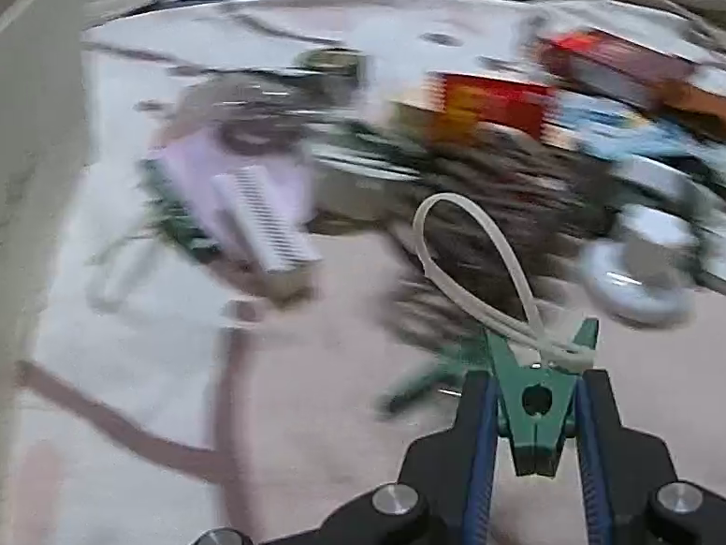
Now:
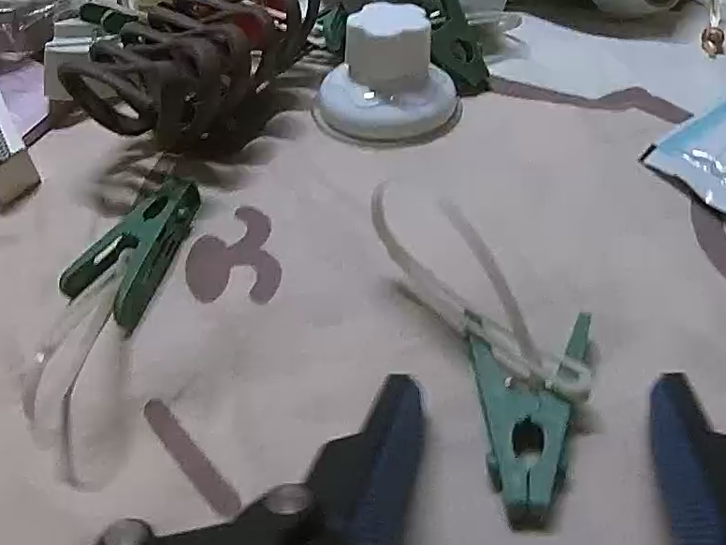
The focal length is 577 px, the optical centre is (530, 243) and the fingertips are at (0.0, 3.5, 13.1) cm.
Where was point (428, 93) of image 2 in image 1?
[672, 289]
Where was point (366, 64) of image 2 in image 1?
[641, 263]
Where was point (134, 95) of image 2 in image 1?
[471, 259]
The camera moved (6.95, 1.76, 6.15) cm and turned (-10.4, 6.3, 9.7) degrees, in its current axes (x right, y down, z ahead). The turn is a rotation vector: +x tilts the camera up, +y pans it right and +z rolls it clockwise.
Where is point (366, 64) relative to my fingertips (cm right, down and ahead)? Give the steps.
Same point in image 1: (641, 263)
Lens distortion: significant, but it mostly cancels in the depth
Without the rotation = (641, 263) rotated by (10.4, -6.3, -9.7) degrees = (570, 145)
Parallax in x = 570 - 366 = 204 px
Pixels from centre = 570 - 530 = 40 px
Depth = (focal length · move right - pixels from centre · move ahead) / parallax = (577 · 6.95 - 40 · 6.15) / 204 = (4010.15 - 246) / 204 = 3764.15 / 204 = 18.5 cm
Right of the camera ≈ -5.6 cm
Down from the camera ≈ -6.1 cm
Offset = (right, down, depth) - fingertips = (-5.6, -6.1, 18.5) - (0.0, 3.5, 13.1) = (-5.6, -9.6, 5.4) cm
Is that point where the fingertips would close? no
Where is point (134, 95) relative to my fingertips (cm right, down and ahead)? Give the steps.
Same point in image 1: (471, 259)
Lens distortion: too large to triangulate
Estimated depth ≈ 13.4 cm
Right of the camera ≈ -11.5 cm
Down from the camera ≈ -4.3 cm
Offset = (right, down, depth) - fingertips = (-11.5, -4.3, 13.4) - (0.0, 3.5, 13.1) = (-11.5, -7.8, 0.3) cm
Is that point where the fingertips would close? no
